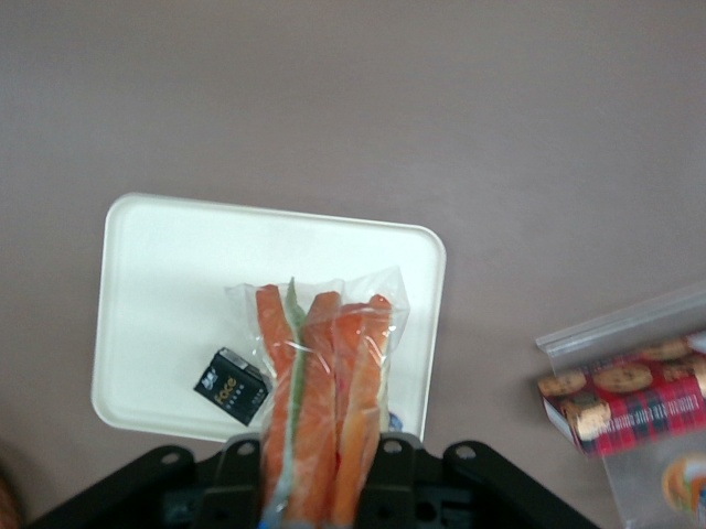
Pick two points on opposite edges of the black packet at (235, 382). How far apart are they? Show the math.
Real size ≈ 5.6 cm
Opposite edges: (219, 407), (249, 363)
Apparent size = √((249 − 219)² + (407 − 363)²) = 53 px
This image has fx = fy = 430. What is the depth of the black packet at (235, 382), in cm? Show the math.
Depth = focal length × real size / apparent size = 430 × 5.6 / 53 = 45.4 cm
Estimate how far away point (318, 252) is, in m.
0.474
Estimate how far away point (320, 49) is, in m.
0.468
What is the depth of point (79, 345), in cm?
49.7
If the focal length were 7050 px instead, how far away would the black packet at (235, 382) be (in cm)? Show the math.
Depth = focal length × real size / apparent size = 7050 × 5.6 / 53 = 744.9 cm
